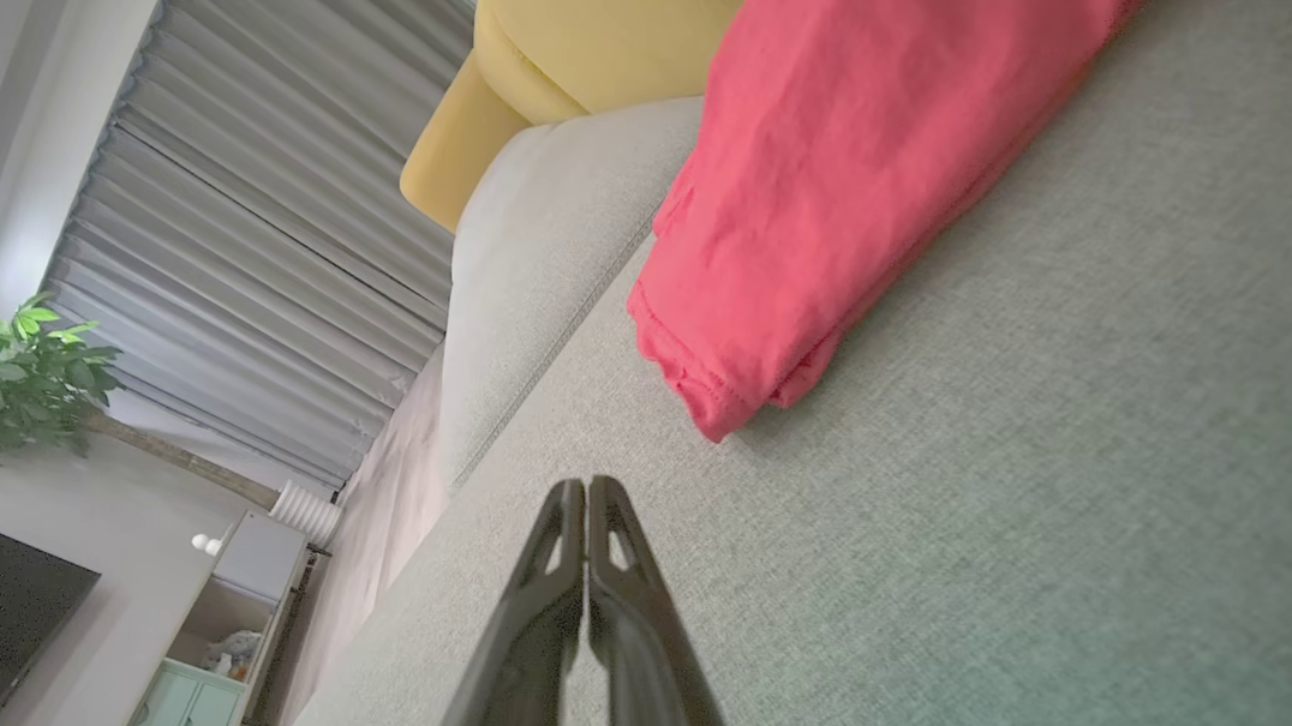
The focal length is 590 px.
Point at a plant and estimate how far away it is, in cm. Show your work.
Location: (28, 372)
Edge pixels: (18, 307), (38, 447)
Size in the image = sqrt((38 - 18)**2 + (447 - 307)**2) = 141 px
True size ~ 68.3 cm
Depth = focal length * true size / size in the image = 590 * 68.3 / 141 = 285.8 cm
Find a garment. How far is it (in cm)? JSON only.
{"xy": [843, 175], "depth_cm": 19.2}
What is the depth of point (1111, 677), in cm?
10.8
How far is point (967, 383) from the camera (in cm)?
15.5
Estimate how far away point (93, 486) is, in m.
2.89
